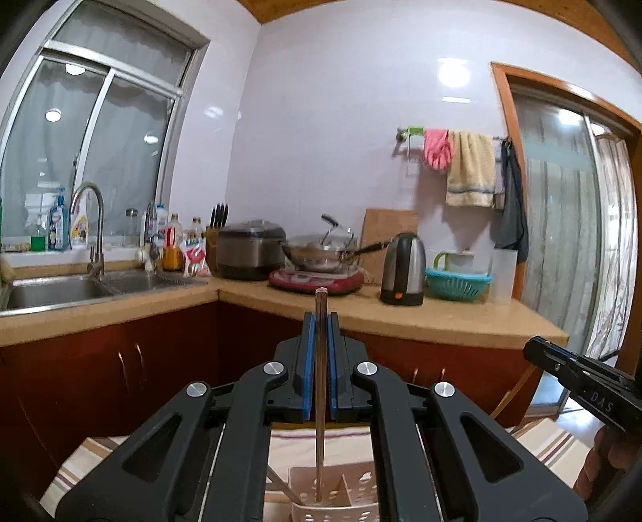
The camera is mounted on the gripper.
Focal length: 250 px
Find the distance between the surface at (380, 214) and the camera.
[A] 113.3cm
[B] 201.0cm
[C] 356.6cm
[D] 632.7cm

[A] 113.3cm

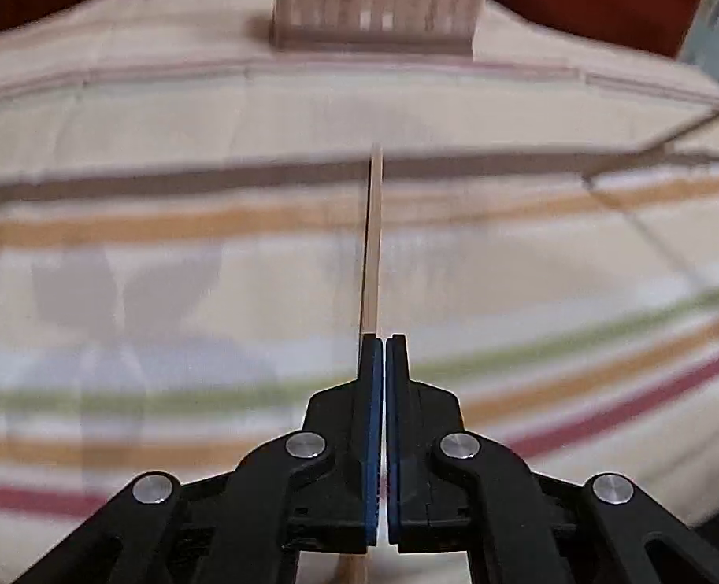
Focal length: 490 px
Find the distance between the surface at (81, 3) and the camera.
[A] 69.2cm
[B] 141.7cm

[A] 69.2cm

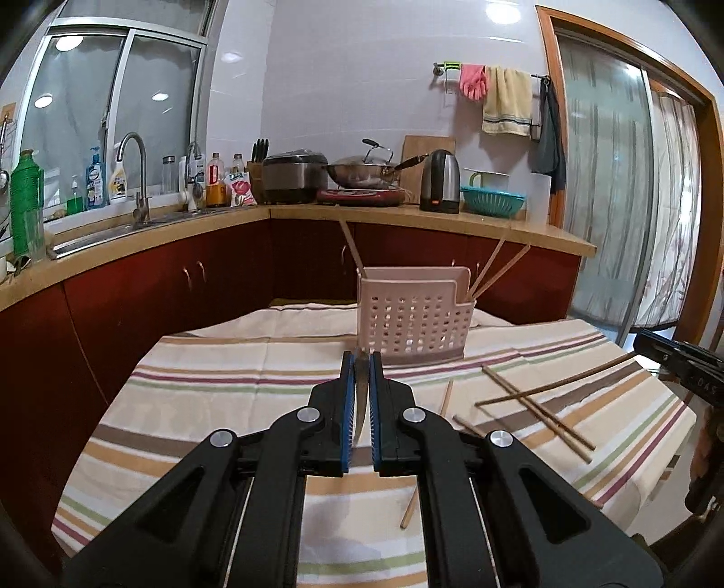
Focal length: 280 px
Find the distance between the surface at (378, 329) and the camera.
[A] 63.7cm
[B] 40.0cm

[B] 40.0cm

